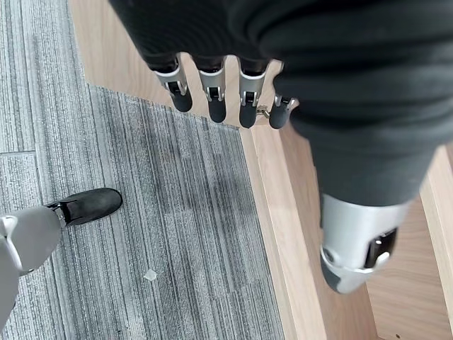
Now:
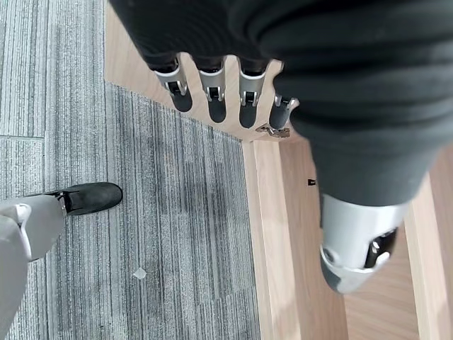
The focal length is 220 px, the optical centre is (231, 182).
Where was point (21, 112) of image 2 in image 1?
[9, 127]
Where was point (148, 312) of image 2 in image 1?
[164, 312]
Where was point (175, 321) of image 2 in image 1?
[193, 318]
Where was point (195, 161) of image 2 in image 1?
[192, 156]
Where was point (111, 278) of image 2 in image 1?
[122, 283]
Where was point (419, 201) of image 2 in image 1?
[433, 166]
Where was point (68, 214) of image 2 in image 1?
[69, 224]
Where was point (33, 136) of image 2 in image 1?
[24, 150]
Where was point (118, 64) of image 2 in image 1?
[96, 64]
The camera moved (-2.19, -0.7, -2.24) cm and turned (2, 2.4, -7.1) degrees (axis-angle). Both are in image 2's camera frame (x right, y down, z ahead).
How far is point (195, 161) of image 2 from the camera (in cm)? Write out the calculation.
In image 1: (192, 156)
Lens distortion: small
Without the rotation = (192, 156) rotated by (-2, -2.4, 7.1) degrees = (186, 158)
Parallax in x = 186 - 195 = -9 px, too small to triangulate
Estimated depth ≈ 65.3 cm
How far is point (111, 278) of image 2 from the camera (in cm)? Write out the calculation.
In image 1: (122, 283)
Lens distortion: small
Without the rotation = (122, 283) rotated by (-2, -2.4, 7.1) degrees = (96, 279)
Parallax in x = 96 - 111 = -15 px
Pixels from centre = 96 - 231 = -135 px
Depth = (focal length · move right - pixels from centre · move ahead) / parallax = (220 · (-2.19) - (-135) · (-2.24)) / (-15) = (-481.8 - 302.4) / (-15) = -784.2 / (-15) = 52.3 cm
